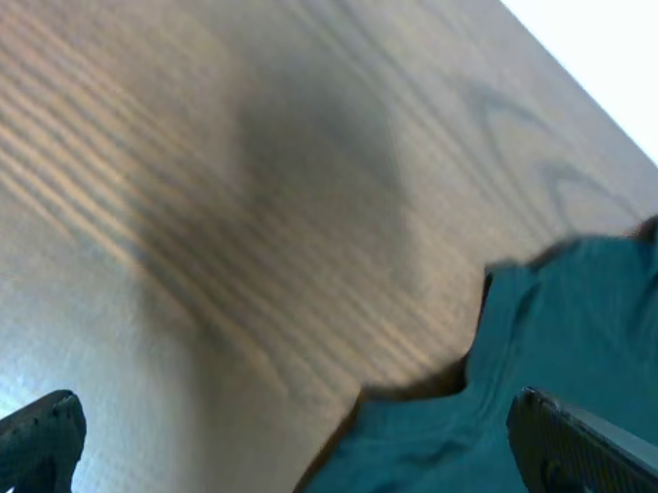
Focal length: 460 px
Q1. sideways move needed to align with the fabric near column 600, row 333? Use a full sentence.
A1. The lateral move that lines the hand up with the fabric near column 600, row 333 is 9.2in right.

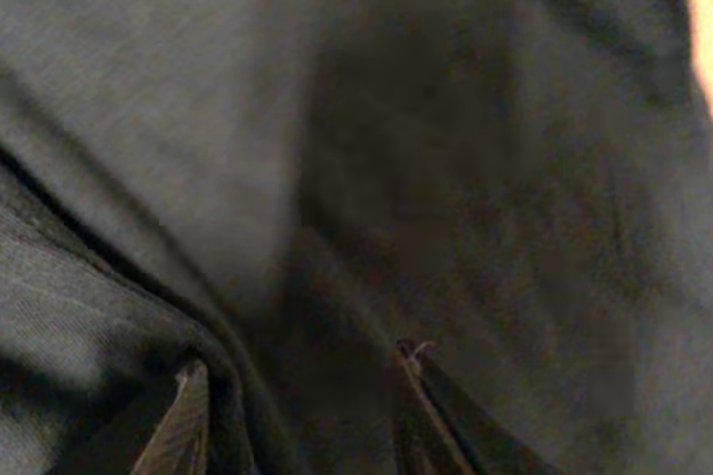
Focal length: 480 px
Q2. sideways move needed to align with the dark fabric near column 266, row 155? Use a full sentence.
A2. The lateral move that lines the hand up with the dark fabric near column 266, row 155 is 0.3in left.

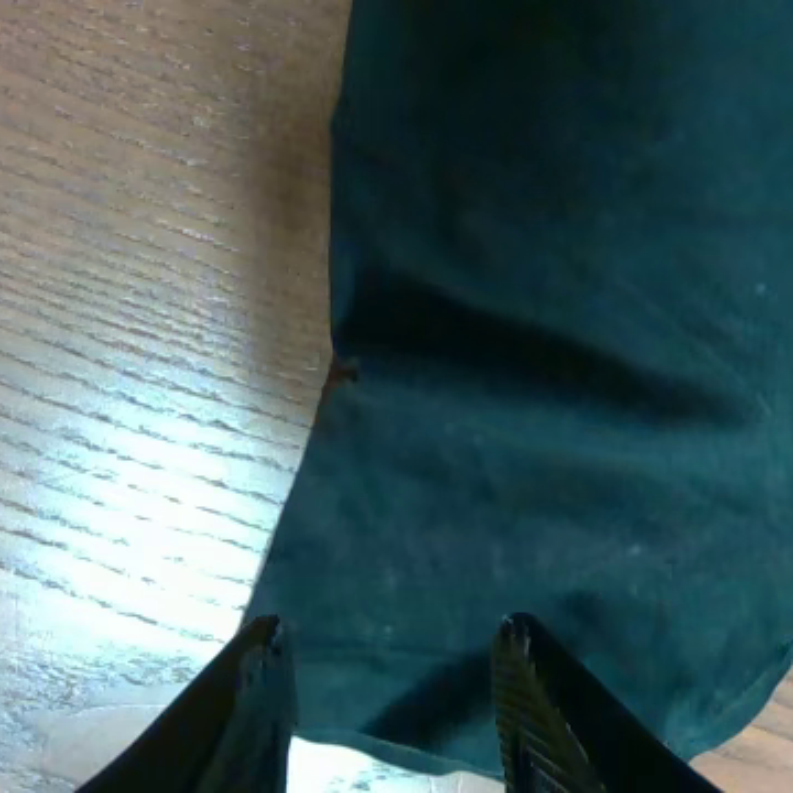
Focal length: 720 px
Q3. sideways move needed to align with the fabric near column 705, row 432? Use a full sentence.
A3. The lateral move that lines the hand up with the fabric near column 705, row 432 is 3.1in right.

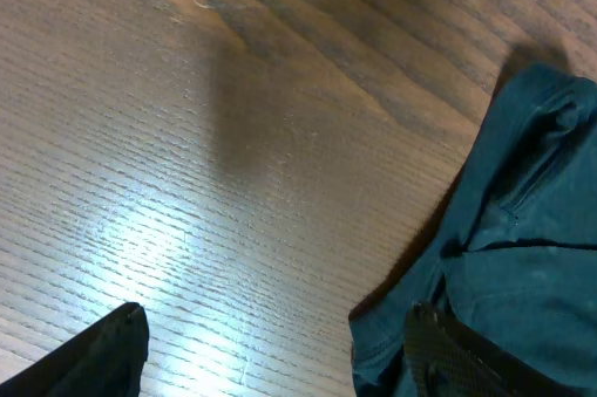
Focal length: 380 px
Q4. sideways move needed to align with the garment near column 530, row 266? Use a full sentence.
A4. The lateral move that lines the hand up with the garment near column 530, row 266 is 5.5in right.

